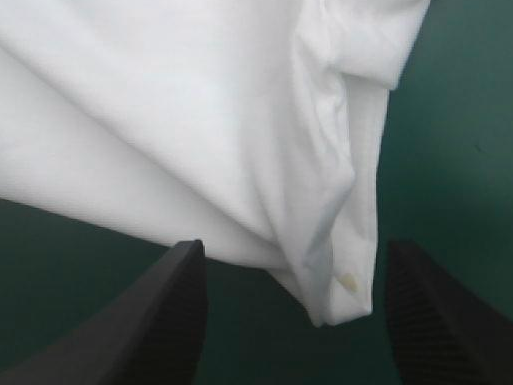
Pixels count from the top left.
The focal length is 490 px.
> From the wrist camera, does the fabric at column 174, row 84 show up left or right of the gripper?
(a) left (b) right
a
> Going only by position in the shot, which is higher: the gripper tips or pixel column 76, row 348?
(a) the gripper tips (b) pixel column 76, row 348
a
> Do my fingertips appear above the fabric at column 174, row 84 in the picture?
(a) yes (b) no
b
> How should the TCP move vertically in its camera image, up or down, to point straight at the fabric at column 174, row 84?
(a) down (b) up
b
